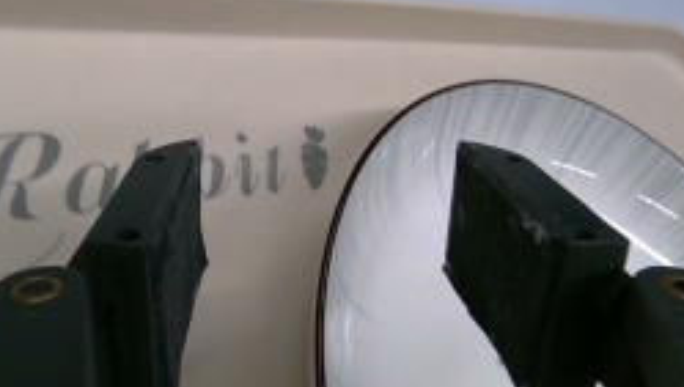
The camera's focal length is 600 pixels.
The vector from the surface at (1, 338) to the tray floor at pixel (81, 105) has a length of 8.6 cm.
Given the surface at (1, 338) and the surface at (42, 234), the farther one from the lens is the surface at (42, 234).
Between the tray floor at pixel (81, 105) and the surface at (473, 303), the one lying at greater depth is the tray floor at pixel (81, 105).
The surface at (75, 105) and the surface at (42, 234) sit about 3.4 cm from each other.
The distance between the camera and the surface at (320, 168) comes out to 16.3 cm.
